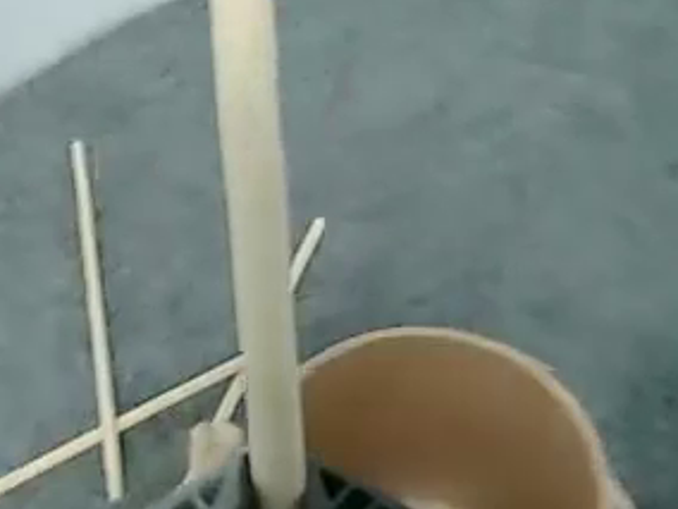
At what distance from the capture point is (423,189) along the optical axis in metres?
0.52

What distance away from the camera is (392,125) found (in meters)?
0.54

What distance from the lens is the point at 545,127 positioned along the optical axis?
1.779 feet

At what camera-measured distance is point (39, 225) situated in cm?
52.8

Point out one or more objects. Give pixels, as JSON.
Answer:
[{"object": "wooden chopstick", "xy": [247, 175]}, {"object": "cups", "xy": [440, 436]}]

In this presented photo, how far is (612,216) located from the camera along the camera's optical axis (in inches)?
20.55

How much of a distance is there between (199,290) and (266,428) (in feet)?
1.32

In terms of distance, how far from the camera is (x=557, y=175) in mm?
530

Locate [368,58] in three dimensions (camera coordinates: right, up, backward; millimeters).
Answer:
(15, 100, -557)

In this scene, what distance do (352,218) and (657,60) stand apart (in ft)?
0.62

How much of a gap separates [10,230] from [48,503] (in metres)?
0.14

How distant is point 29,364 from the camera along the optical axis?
49.5 centimetres

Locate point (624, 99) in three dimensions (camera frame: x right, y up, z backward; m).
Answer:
(0.145, 0.079, -0.555)

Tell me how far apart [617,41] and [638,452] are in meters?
0.23

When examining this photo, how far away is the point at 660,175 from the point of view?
1.755 ft
